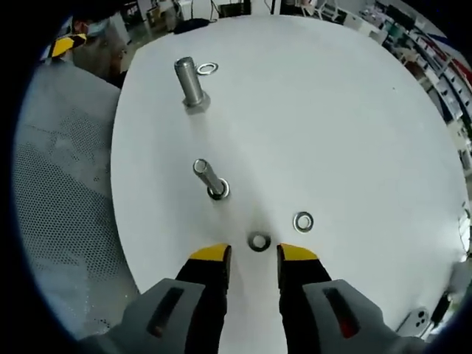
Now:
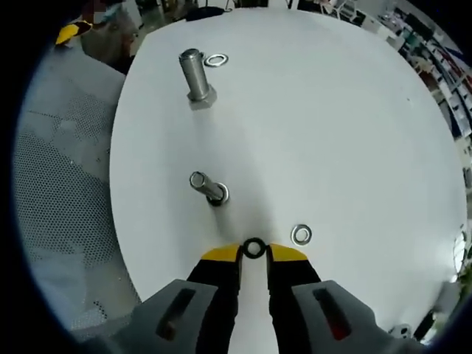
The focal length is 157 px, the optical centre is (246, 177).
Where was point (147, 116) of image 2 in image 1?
[145, 124]
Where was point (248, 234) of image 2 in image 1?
[250, 227]
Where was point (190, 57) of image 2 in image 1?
[184, 64]
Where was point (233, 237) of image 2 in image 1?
[235, 230]
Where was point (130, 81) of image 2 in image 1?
[126, 92]
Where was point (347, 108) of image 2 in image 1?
[334, 102]
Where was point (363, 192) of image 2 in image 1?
[359, 178]
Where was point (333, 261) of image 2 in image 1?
[338, 247]
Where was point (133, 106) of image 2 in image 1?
[130, 116]
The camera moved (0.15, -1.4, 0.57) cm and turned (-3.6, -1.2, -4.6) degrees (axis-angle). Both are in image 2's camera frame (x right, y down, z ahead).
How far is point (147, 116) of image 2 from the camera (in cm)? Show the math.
In image 1: (145, 124)
Lens distortion: too large to triangulate
Depth by eye: about 16.0 cm
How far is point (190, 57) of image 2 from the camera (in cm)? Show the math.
In image 1: (184, 64)
Lens distortion: too large to triangulate
Depth by eye: about 9.6 cm
